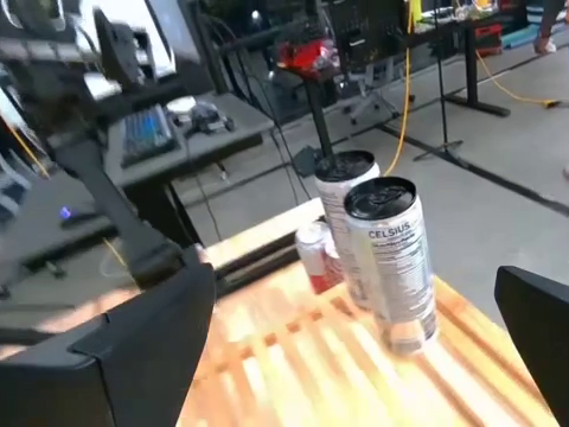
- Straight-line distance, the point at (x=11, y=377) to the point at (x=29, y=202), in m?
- 1.504 meters
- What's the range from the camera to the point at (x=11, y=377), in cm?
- 4.9 centimeters
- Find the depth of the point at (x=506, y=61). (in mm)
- 3673 millimeters
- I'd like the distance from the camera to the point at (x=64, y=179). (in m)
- 1.417 meters
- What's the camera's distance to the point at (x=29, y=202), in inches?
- 52.4 inches
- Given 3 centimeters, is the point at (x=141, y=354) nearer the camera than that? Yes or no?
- no
